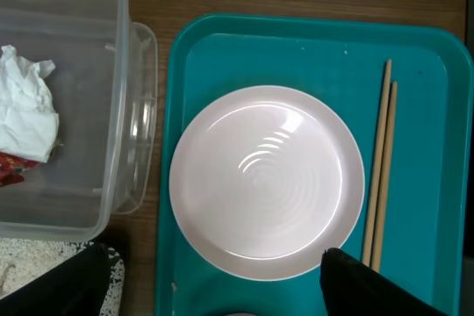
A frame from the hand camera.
fingertip-nearest of the pale plate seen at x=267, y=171, the chopstick seen at x=383, y=117: The pale plate.
lateral and vertical TCP move to the teal tray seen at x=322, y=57: Right by 0.109 meters, then up by 0.037 meters.
remaining stroke from the fingertips to the teal tray: 0.238 meters.
